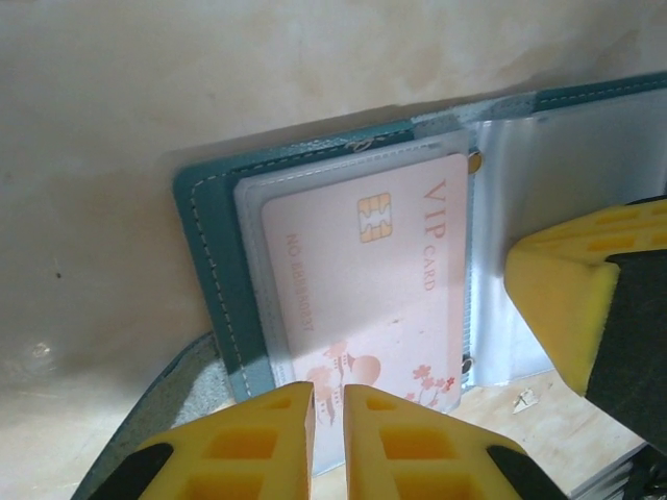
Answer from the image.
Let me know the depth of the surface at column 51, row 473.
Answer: 9.7 cm
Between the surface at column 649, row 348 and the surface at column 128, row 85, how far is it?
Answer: 11.8 cm
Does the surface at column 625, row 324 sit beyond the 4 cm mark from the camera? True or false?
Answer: True
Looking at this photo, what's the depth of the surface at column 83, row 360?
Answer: 9.1 cm
